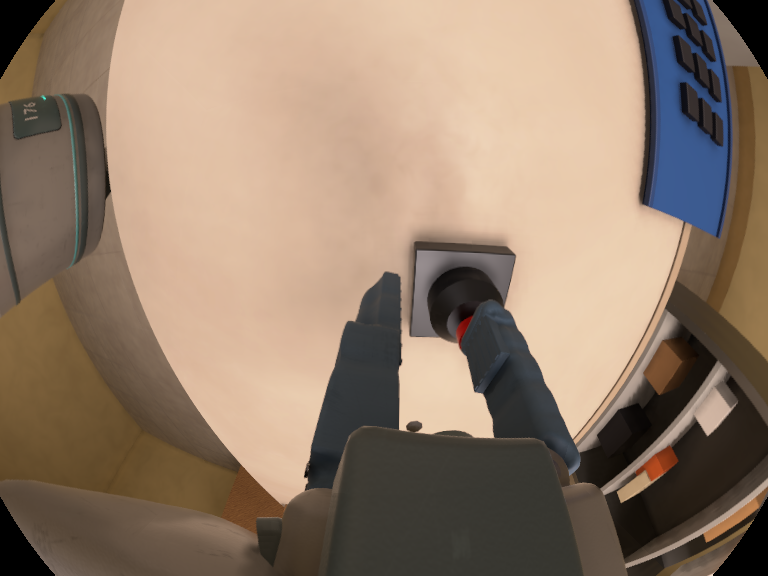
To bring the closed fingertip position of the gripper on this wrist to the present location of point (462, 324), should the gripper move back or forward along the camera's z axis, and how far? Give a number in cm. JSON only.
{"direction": "forward", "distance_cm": 3.7}

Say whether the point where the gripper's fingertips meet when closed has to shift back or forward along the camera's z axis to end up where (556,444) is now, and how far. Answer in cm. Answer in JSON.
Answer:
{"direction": "back", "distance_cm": 8.6}

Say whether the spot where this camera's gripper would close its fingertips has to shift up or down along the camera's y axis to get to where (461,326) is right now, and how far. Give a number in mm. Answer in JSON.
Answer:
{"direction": "down", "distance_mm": 22}

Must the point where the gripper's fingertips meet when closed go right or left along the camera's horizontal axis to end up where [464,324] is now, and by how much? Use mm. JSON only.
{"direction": "right", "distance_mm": 53}

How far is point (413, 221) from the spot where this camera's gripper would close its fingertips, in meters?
0.107

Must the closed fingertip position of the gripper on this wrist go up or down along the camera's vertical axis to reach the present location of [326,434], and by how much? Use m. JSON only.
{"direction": "down", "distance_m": 0.027}

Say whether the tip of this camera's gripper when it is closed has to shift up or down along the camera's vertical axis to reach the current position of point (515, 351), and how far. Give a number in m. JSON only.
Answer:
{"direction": "down", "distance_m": 0.022}

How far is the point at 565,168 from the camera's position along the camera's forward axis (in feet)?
0.638

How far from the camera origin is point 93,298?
4.314 feet

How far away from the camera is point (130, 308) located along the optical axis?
4.272 ft

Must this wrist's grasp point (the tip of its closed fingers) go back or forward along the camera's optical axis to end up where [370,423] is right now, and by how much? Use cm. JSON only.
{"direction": "back", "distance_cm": 9.3}

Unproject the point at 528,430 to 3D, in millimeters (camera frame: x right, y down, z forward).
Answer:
(51, 50, 74)

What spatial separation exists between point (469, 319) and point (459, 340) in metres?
0.017

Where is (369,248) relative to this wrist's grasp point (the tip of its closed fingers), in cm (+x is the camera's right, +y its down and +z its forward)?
(-2.0, -4.4, 9.6)

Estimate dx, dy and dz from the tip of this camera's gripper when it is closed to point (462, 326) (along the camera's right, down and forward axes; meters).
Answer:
(0.051, 0.022, 0.036)

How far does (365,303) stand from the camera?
126 mm

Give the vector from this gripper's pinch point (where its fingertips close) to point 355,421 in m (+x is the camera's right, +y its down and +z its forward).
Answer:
(-0.013, 0.026, -0.093)

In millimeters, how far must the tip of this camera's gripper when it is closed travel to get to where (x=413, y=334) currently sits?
120
